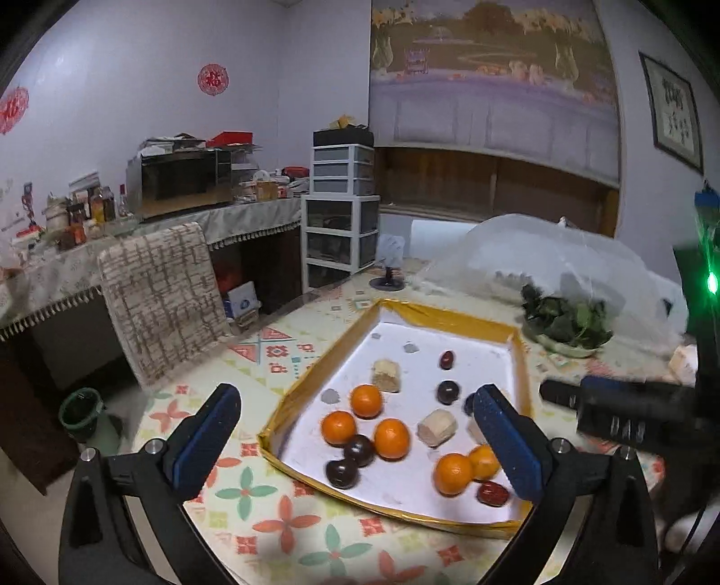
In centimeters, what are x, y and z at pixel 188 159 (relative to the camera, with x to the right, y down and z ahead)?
(-77.2, -66.3, 95.6)

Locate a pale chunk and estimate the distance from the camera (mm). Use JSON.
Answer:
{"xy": [386, 375], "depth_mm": 299}

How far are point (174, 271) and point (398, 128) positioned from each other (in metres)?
1.443

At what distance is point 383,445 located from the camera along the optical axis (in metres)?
0.214

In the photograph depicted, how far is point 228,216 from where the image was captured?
1192mm

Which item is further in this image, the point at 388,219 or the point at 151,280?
the point at 388,219

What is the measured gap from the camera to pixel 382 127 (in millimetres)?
1461

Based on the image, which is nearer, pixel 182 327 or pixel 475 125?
pixel 182 327

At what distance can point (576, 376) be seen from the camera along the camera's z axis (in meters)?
0.323

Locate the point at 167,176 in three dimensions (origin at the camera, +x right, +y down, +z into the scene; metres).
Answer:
(-0.827, -0.558, 0.896)

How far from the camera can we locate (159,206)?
2.968ft

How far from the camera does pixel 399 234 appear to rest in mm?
1701

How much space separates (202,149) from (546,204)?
6.099 feet

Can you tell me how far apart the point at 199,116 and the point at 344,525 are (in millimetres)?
2033

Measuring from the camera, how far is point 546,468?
55 millimetres

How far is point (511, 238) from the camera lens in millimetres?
582

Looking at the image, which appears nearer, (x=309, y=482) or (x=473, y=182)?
(x=309, y=482)

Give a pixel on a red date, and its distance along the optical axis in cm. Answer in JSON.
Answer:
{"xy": [447, 359], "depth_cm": 34.9}

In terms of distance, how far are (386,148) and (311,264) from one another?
0.926m
